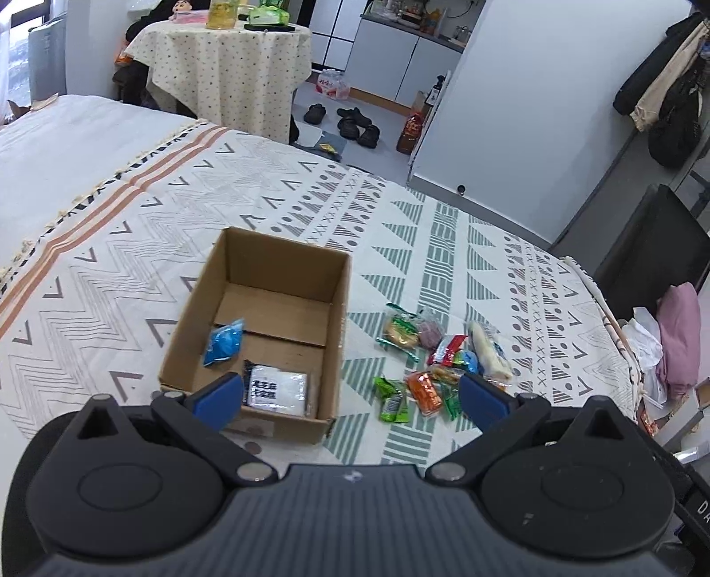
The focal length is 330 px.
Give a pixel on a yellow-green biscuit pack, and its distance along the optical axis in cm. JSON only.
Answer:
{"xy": [400, 333], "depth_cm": 41.7}

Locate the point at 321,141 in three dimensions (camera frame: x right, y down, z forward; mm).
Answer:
(-172, -848, 1690)

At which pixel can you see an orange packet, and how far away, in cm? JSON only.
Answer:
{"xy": [424, 392], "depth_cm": 37.2}

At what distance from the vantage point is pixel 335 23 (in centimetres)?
228.7

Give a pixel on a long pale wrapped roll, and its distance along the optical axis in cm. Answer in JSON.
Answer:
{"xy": [488, 351], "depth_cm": 41.3}

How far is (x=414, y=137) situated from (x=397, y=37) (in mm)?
1048

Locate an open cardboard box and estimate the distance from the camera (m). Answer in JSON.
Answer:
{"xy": [266, 329], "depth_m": 0.378}

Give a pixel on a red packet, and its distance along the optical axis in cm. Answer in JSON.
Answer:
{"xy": [448, 349], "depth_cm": 41.5}

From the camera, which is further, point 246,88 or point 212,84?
point 246,88

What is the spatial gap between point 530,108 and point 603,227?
651mm

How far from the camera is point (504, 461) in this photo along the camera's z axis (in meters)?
0.059

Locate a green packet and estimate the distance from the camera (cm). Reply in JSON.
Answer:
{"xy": [391, 400], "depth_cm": 34.8}

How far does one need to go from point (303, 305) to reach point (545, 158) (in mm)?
1513

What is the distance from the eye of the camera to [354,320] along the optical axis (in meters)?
0.435

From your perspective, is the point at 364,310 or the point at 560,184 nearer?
the point at 364,310

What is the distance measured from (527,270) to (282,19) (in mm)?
924

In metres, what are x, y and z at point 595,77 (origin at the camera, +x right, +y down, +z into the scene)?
(1.093, -0.976, 0.923)

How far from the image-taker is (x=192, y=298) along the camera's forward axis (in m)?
0.282

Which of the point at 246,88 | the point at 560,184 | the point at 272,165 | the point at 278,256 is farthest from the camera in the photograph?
the point at 560,184

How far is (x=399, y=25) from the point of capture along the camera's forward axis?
1865 mm

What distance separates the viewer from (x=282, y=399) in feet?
1.001

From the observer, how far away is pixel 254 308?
1.287 feet

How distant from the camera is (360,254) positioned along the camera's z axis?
526 mm
